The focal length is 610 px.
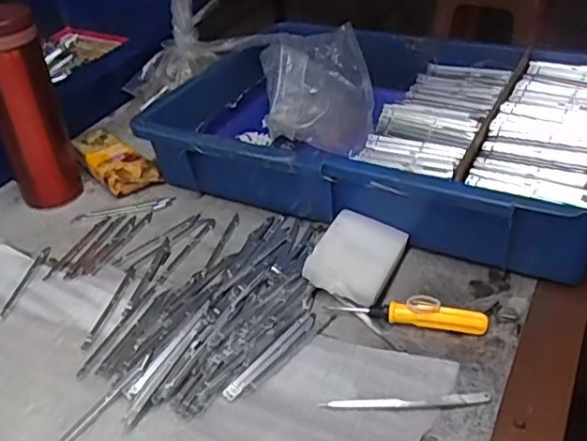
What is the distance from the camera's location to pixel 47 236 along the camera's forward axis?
558 mm

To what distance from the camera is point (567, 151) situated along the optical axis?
18.70 inches

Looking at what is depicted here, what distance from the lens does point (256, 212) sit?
0.568 metres

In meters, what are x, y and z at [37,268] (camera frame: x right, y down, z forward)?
(-0.219, 0.041, 0.523)

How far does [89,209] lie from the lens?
0.589m

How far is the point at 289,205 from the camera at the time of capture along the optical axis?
547mm

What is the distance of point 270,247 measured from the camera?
52.1cm

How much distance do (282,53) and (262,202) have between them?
0.500 feet

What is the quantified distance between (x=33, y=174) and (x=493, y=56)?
1.531ft

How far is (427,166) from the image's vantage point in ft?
1.736

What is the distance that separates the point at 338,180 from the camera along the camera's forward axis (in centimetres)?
48.3

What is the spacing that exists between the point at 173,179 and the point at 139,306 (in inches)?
6.44

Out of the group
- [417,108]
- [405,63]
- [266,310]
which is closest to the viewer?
[266,310]

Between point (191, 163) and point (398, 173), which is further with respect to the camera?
point (191, 163)

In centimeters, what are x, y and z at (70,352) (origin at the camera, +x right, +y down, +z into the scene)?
(-16.1, 9.5, 44.2)

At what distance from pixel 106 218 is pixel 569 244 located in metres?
0.399

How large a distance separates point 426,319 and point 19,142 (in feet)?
1.276

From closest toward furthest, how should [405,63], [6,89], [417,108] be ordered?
[6,89] < [417,108] < [405,63]

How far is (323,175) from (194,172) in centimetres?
14.2

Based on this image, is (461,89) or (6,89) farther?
(461,89)

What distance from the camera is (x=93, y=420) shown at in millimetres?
397

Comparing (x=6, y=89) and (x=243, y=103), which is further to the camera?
(x=243, y=103)

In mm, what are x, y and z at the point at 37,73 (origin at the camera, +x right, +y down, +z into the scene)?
(-224, -128, 533)
